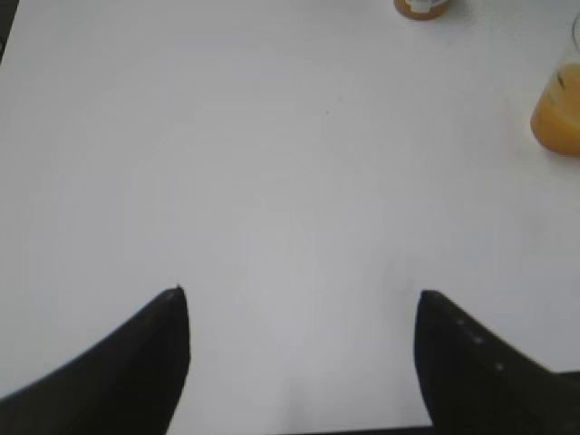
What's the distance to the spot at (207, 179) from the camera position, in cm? Roughly 36.3 centimetres from the viewpoint.
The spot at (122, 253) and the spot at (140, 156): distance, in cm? About 8.7 centimetres.
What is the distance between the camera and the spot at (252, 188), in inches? Close to 14.0 inches.
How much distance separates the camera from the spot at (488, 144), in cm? About 35.4 centimetres.
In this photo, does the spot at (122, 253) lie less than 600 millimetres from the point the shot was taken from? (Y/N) Y
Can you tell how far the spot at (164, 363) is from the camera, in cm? The camera is 10.2 centimetres from the spot at (164, 363).
